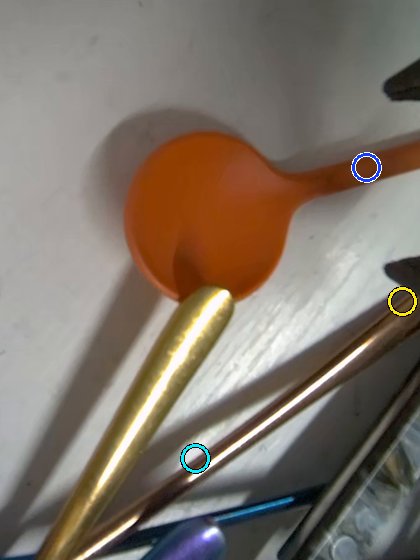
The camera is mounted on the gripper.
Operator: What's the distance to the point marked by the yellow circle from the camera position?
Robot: ~125 mm
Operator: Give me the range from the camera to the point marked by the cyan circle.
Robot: ~113 mm
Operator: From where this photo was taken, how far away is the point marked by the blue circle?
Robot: ~115 mm
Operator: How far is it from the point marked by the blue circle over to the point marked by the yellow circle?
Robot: ~39 mm
